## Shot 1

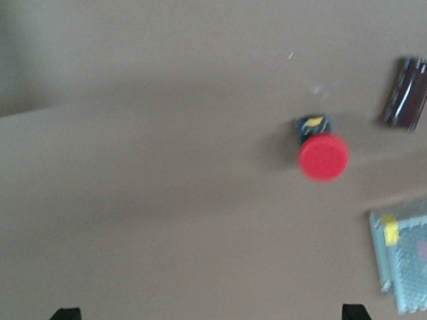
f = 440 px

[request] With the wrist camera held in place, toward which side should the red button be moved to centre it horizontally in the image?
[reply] left
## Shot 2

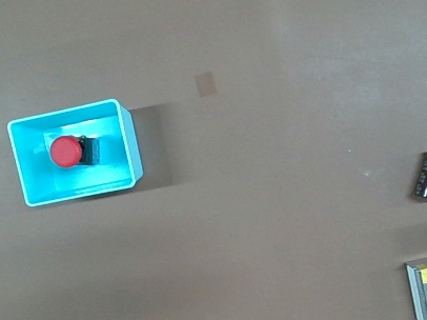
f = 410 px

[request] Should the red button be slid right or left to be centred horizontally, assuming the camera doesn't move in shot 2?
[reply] right
